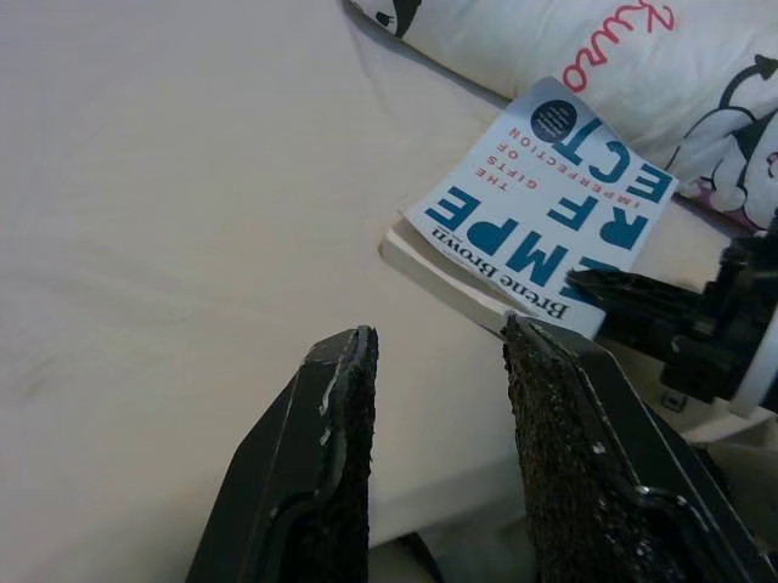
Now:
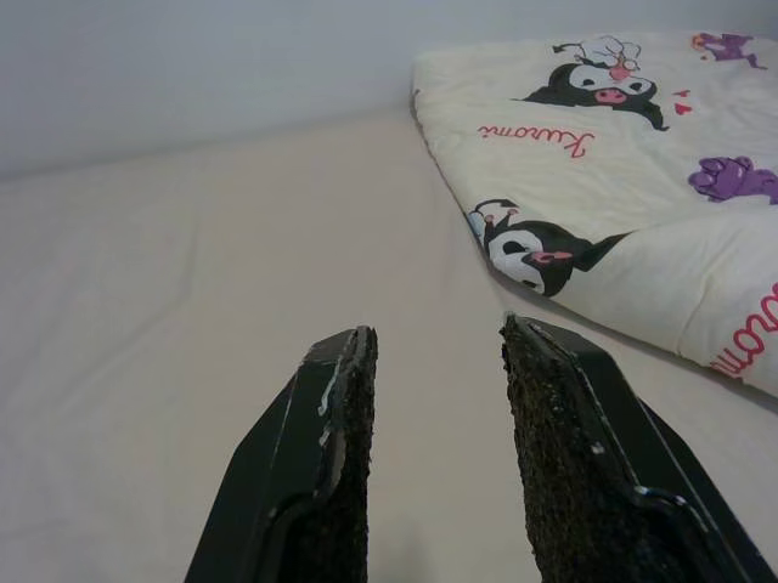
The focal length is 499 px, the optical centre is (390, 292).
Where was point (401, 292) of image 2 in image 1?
[246, 19]
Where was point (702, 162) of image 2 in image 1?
out of view
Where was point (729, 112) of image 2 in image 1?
out of view
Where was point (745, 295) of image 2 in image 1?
[580, 19]
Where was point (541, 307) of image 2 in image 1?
[394, 48]
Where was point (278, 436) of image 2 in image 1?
on the gripper
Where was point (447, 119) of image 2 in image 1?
out of view
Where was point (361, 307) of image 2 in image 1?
[197, 28]
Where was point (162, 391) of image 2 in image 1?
out of view
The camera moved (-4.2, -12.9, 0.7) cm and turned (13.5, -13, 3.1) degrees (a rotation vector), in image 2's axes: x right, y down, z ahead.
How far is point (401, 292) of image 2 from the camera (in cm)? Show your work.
Match in image 1: (246, 19)
Lens distortion: small
Without the rotation = (246, 19) rotated by (-13.5, 13, -3.1) degrees = (361, 168)
Parallax in y = 168 - 292 = -124 px
Pixels from centre = 168 - 292 = -124 px
Depth = (focal length * move down - pixels from centre * move ahead) / parallax = (499 * (-12.9) - (-124) * 0.7) / (-124) = (-6437.1 - (-86.8)) / (-124) = -6350.3 / (-124) = 51.2 cm
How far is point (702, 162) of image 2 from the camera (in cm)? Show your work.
Match in image 1: out of view, so can't triangulate
Depth by eye ≈ 56.7 cm
